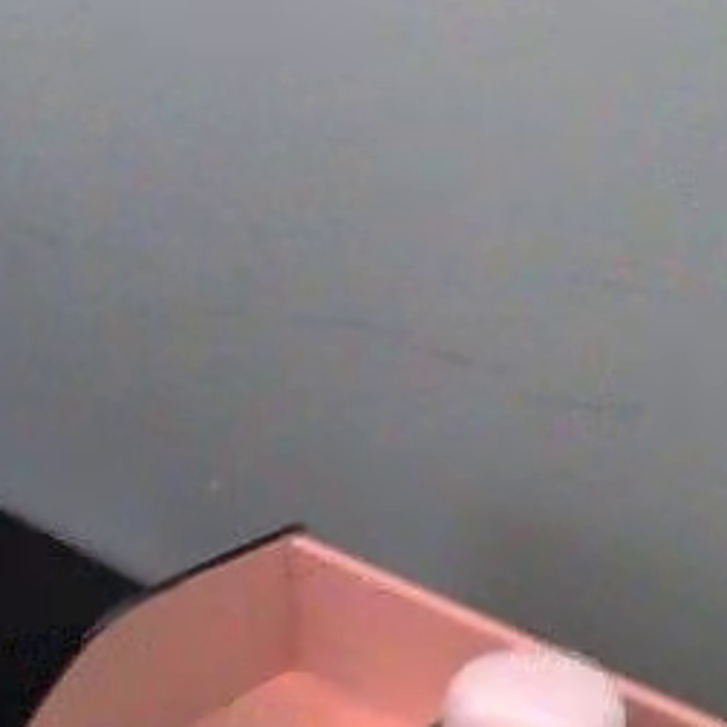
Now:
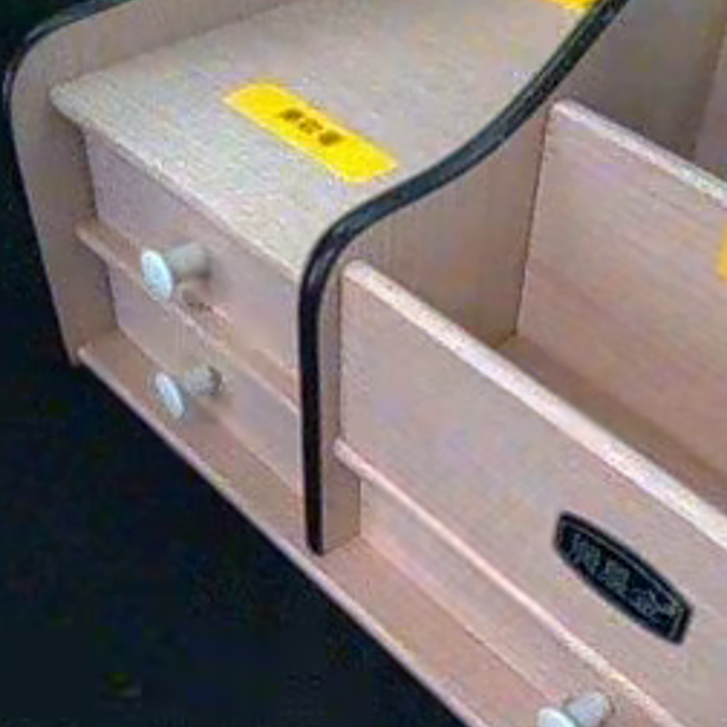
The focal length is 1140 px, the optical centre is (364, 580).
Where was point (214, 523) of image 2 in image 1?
out of view
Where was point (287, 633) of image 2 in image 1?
out of view
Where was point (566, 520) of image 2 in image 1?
out of view
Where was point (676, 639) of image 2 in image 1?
out of view
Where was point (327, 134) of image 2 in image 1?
out of view
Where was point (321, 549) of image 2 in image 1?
out of view
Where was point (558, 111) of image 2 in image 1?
out of view
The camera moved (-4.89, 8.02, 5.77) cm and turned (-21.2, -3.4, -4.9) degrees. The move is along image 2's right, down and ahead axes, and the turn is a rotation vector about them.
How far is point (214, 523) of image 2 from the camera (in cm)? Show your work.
Match in image 1: out of view, so can't triangulate
Depth ≈ 29.7 cm
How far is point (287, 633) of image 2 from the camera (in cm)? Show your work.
Match in image 1: out of view, so can't triangulate
Depth ≈ 27.5 cm
